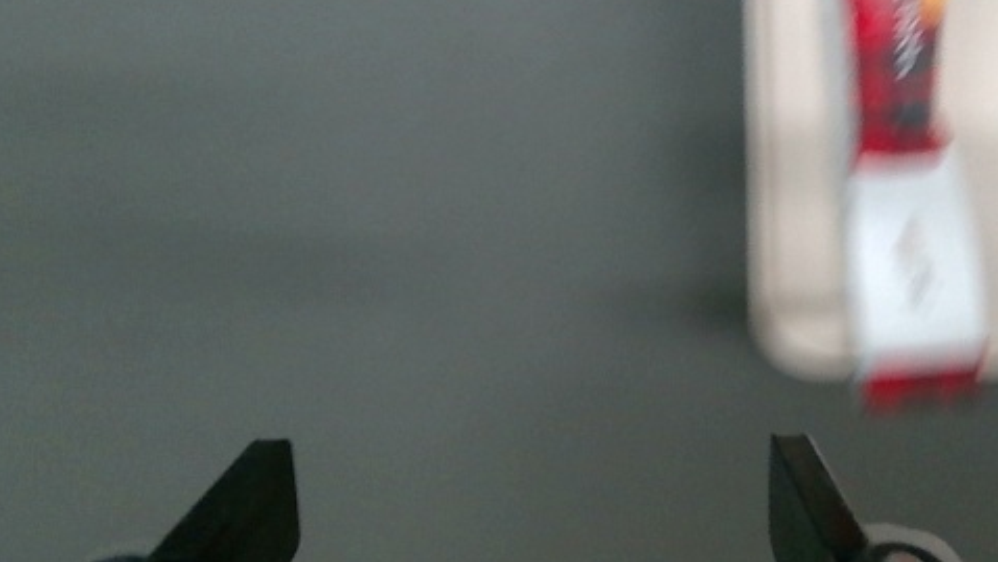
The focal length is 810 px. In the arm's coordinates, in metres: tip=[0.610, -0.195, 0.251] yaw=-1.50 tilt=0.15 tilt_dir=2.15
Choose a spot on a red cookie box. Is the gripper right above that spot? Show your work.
Red cookie box: at (898, 65)
Spot straight below the gripper: (622, 179)
Gap right in the picture ≈ 0.100 m
Gap up in the picture ≈ 0.062 m
Picture right, in the arm's axes = (cos(yaw), sin(yaw)) = (cos(-1.50), sin(-1.50)) = (0.071, -0.997)
Picture up, in the arm's axes = (-sin(yaw), cos(yaw)) = (0.997, 0.071)
Move = gap right · picture right + gap up · picture up = 0.100 · (0.071, -0.997) + 0.062 · (0.997, 0.071) = (0.069, -0.095) m
New position = tip + move = (0.610, -0.195) + (0.069, -0.095) = (0.679, -0.290) m
Length of the move = √(0.069² + (-0.095)²) = 0.117 m
Lined up (within 0.02 m)? 0.117 ≥ 0.02, so no
